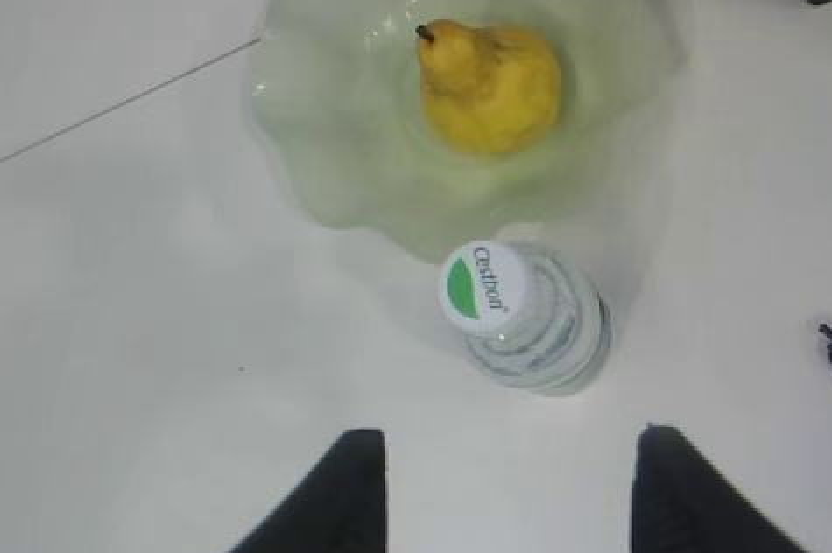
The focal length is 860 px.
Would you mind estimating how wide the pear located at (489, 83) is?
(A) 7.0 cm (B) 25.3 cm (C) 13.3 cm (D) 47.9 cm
A
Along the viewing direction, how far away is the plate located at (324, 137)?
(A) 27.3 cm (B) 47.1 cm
B
